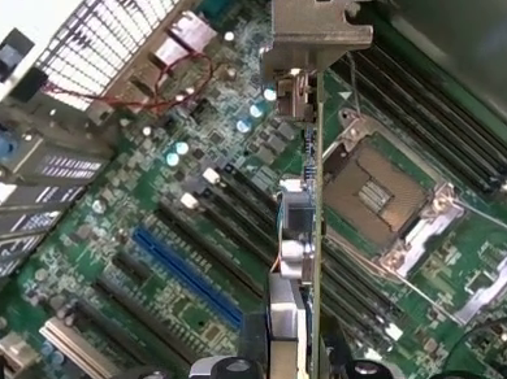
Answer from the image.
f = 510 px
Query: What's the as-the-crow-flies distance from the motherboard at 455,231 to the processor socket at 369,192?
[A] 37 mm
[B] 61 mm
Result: [B]
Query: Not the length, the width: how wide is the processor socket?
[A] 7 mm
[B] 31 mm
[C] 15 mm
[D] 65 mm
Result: [D]
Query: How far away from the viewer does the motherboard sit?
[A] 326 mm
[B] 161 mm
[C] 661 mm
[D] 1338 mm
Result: [A]
